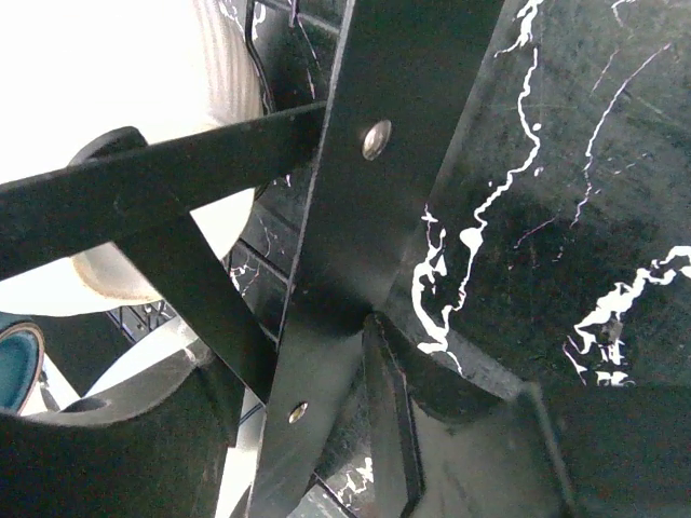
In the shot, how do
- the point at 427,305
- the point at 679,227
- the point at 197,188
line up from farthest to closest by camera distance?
1. the point at 427,305
2. the point at 679,227
3. the point at 197,188

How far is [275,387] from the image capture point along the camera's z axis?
12.9 cm

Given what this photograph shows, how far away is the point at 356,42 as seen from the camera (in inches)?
2.90

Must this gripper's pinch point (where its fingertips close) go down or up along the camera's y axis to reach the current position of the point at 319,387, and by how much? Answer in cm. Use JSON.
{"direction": "down", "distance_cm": 2.3}

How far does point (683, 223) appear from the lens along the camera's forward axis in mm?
103

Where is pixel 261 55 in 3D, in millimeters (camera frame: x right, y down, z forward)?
(-31, -76, 173)

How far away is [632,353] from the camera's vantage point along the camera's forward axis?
0.12 metres

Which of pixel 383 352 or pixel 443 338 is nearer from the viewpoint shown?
pixel 383 352

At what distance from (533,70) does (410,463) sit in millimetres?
94

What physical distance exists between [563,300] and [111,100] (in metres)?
0.12

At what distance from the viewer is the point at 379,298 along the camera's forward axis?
146mm

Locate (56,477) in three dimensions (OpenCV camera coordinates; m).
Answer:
(-0.030, 0.023, 0.047)

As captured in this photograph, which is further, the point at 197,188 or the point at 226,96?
the point at 226,96

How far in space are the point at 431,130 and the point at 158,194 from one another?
62 millimetres

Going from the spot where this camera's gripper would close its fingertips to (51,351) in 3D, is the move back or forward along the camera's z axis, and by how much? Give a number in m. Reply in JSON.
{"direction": "forward", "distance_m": 0.161}

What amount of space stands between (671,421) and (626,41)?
0.09 m

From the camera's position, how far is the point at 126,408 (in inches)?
2.66

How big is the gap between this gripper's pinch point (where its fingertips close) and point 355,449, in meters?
0.10

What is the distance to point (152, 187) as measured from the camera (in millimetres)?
71

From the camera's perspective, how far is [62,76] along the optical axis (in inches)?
3.66

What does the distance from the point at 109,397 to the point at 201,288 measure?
0.03 m

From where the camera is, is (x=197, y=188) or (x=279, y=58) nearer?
(x=197, y=188)

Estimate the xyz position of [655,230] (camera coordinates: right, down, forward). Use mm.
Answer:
(70, -6, 108)

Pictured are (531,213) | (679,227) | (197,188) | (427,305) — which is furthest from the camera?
(427,305)

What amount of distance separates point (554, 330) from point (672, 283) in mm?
32

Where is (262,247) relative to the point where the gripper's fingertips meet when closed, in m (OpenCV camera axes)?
(-0.025, -0.024, 0.067)

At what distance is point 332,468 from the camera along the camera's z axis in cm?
24.2
